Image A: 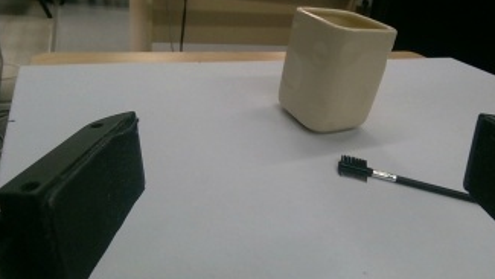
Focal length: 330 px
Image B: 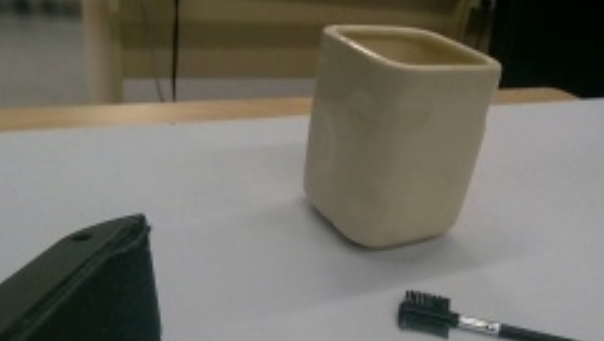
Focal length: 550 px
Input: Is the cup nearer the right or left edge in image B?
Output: Right.
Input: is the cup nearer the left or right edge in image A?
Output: Right.
